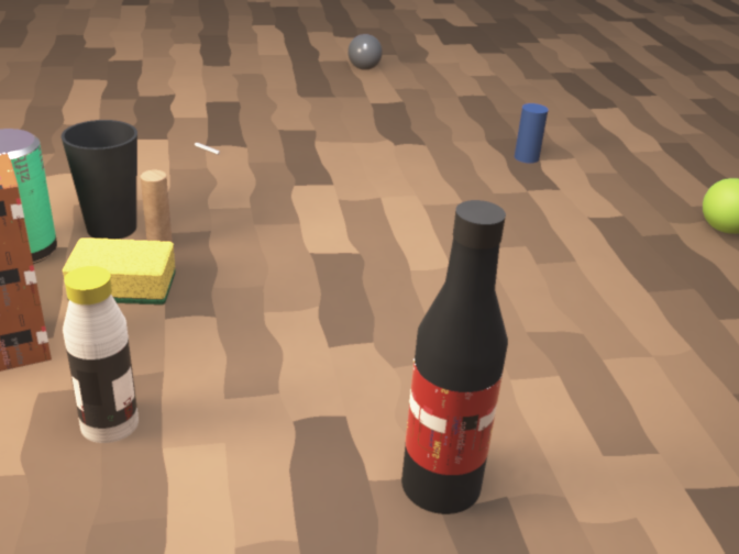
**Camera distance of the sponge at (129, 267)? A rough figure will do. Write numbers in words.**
seventy-eight centimetres

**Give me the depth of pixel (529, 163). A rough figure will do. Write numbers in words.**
one hundred eleven centimetres

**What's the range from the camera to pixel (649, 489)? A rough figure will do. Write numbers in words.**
sixty-three centimetres

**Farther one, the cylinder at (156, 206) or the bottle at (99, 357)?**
the cylinder

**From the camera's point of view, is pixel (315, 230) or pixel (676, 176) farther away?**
pixel (676, 176)

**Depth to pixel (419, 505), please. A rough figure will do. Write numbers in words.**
sixty centimetres

